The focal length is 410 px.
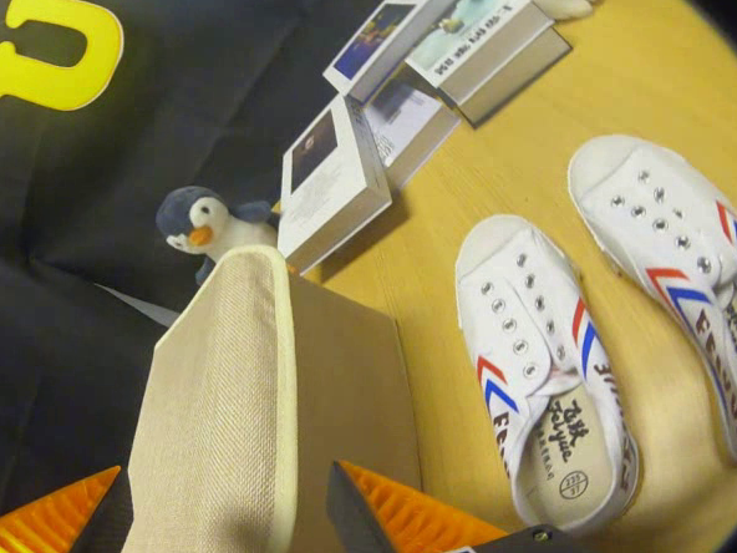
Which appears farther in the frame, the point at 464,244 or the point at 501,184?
the point at 501,184

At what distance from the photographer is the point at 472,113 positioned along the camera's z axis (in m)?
0.388

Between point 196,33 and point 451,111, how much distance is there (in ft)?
1.769

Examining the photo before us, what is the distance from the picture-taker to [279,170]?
85.7 centimetres

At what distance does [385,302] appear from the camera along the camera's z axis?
41.9 centimetres

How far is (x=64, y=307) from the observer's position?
0.823 meters

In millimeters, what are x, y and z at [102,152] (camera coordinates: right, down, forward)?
(-558, -339, 731)

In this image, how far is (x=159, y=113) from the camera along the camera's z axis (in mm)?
708

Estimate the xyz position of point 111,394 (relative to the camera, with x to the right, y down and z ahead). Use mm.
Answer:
(-589, 320, 782)

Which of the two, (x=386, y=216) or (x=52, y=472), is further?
(x=52, y=472)

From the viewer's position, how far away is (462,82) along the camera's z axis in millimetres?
356

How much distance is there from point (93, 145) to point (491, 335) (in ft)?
2.927

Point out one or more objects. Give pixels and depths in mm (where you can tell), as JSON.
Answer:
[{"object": "storage box", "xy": [275, 409], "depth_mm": 205}, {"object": "wooden desk", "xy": [651, 60]}, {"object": "small penguin toy", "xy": [204, 223], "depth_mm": 509}]

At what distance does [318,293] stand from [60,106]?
0.807 m

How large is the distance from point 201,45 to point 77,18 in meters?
0.269

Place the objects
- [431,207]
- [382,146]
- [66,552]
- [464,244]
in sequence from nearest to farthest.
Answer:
1. [66,552]
2. [464,244]
3. [431,207]
4. [382,146]

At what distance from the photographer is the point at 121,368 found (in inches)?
33.20

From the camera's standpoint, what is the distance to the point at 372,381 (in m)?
0.291
